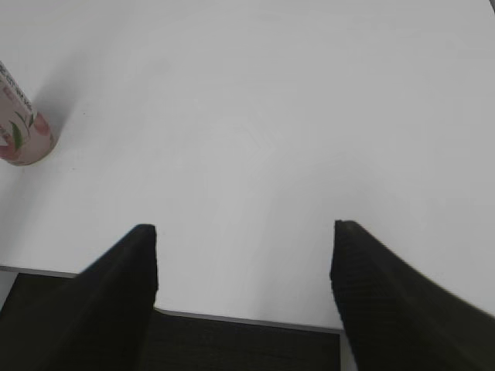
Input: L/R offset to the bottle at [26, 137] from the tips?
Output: Left 227 millimetres
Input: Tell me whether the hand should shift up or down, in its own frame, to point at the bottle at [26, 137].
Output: Down
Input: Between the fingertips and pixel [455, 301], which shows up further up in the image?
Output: The fingertips
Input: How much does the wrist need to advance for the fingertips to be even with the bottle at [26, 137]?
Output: Approximately 291 millimetres
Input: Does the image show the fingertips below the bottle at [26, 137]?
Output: Yes
